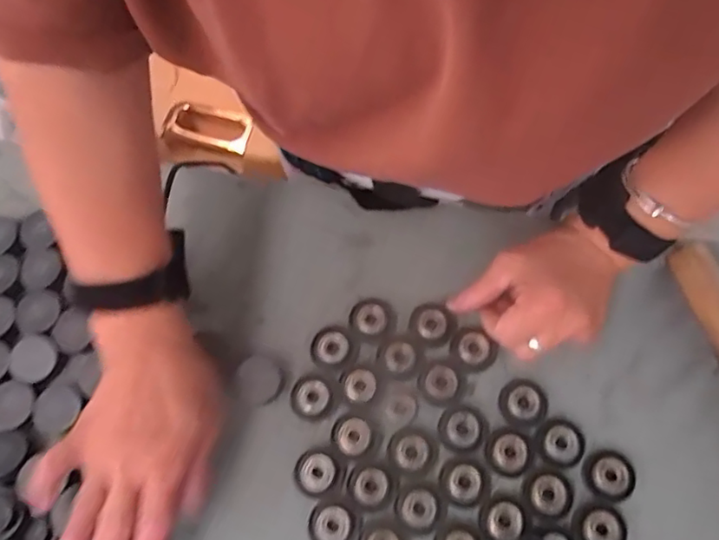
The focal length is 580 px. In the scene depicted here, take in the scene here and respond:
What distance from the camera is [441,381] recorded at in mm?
408

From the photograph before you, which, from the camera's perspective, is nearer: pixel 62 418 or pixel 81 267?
pixel 81 267

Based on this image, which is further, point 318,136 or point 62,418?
point 62,418

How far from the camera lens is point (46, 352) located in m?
0.423

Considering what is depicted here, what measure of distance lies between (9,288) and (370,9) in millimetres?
371

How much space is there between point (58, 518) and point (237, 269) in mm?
204

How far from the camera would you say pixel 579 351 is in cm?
41.8

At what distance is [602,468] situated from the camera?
38.3 cm

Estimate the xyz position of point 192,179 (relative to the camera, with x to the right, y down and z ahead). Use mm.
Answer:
(-136, -74, 478)

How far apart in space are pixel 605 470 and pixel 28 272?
43.9 cm

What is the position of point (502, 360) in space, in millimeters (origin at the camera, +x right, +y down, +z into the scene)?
(103, 65, 419)

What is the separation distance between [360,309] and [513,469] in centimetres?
15.1

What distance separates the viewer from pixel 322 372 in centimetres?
42.1

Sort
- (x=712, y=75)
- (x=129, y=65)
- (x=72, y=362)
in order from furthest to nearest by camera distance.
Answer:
(x=72, y=362) → (x=129, y=65) → (x=712, y=75)

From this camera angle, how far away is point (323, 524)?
0.377m

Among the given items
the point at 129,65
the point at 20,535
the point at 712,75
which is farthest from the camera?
the point at 20,535

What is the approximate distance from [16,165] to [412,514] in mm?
429

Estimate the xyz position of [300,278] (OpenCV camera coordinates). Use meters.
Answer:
(-0.046, 0.006, 0.451)

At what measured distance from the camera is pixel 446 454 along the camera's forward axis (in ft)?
1.304

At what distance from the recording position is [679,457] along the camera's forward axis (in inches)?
15.56

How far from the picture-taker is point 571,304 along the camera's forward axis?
37.1cm

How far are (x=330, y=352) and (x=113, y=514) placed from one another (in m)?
0.168

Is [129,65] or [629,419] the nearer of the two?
[129,65]
